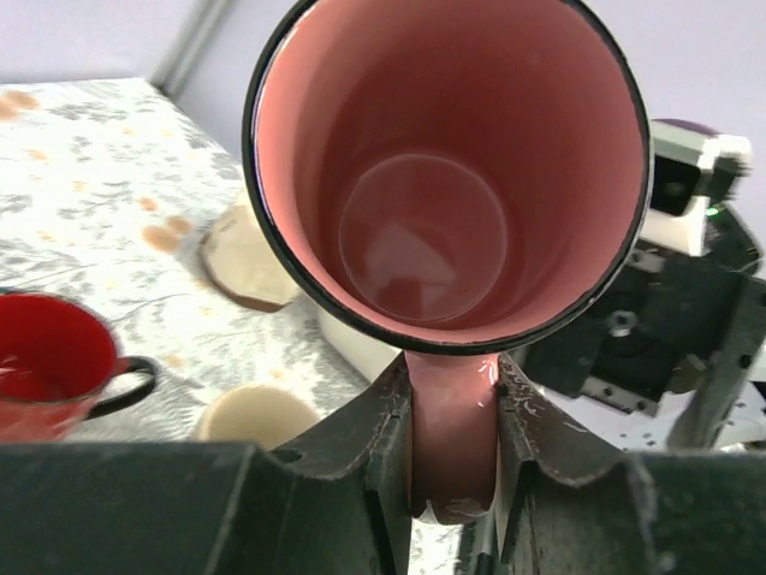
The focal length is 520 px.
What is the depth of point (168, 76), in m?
0.793
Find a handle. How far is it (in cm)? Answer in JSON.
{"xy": [141, 366], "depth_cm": 36.4}
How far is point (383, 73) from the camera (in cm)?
13.4
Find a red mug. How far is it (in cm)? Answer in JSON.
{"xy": [449, 155], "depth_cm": 16.2}
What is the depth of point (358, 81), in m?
0.131
